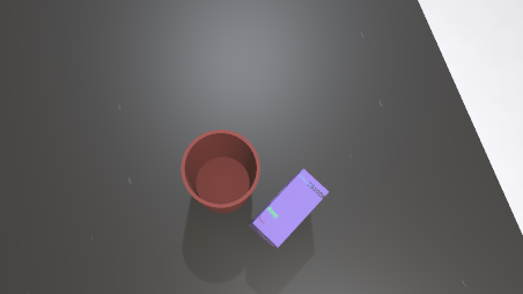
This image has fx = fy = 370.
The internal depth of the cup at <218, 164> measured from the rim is 12 centimetres.
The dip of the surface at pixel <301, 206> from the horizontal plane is 0°.
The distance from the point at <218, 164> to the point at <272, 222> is 15 centimetres.
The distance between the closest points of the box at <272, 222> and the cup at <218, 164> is 2 centimetres.
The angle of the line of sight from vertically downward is 14°.
